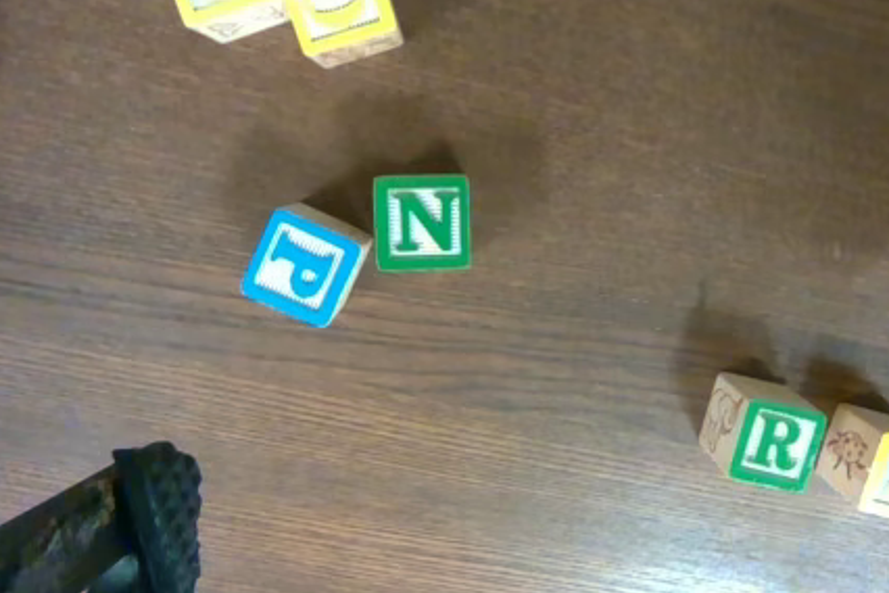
<question>Toward the yellow cube at (339, 5) in the image: is the green cube at (422, 203) moved up or down?</question>
<answer>Up</answer>
<question>From this view, does the green cube at (422, 203) appear narrower than 19 millimeters? Answer yes or no.</question>
<answer>No</answer>
